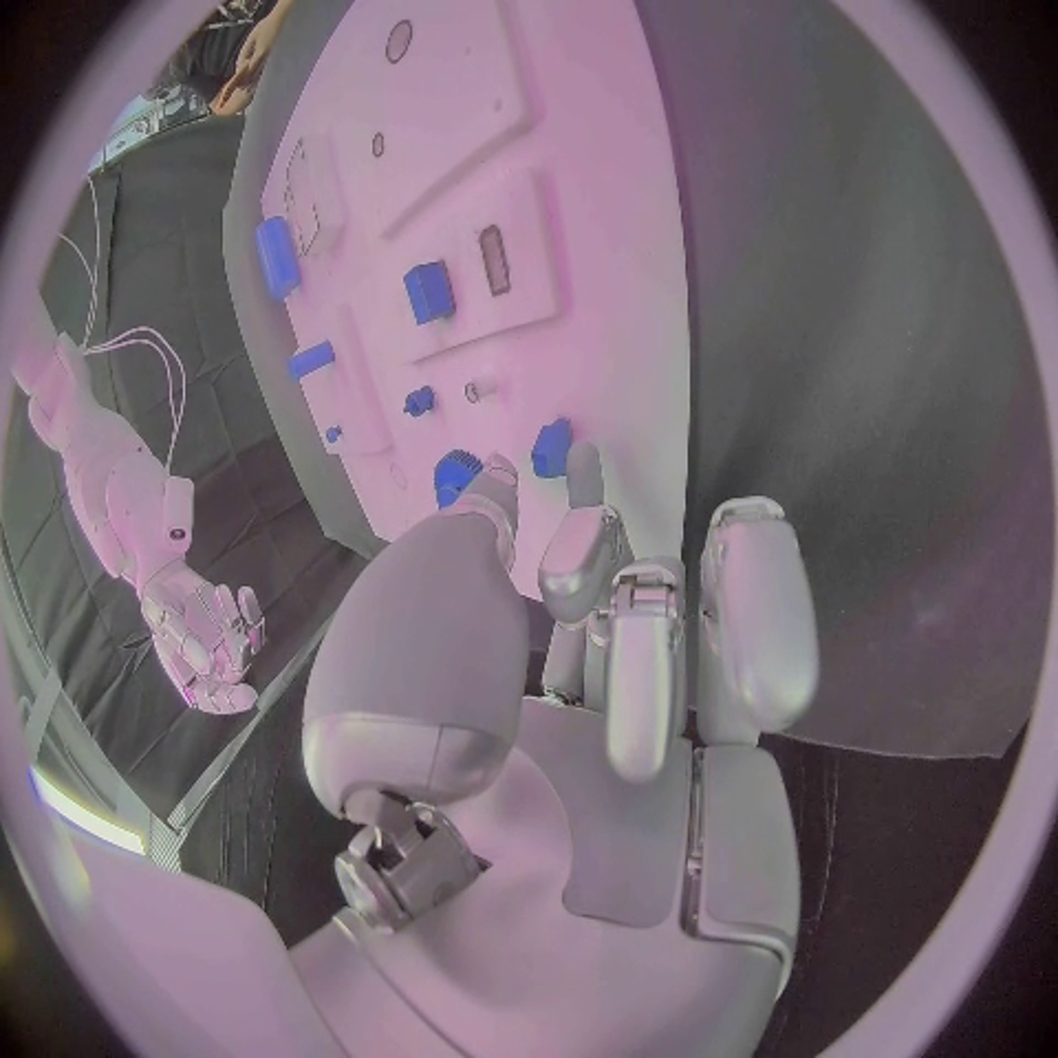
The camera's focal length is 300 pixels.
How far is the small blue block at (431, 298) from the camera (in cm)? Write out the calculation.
True size ~ 2.2 cm
Edge pixels: (422, 266), (437, 319)
Size in pixels = sqrt((437 - 422)**2 + (319 - 266)**2) = 55 px
Distance from the camera = focal length * true size / size in pixels = 300 * 2.2 / 55 = 12.0 cm
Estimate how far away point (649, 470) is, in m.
0.132
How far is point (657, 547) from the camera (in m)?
0.150
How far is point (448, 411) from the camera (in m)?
0.184
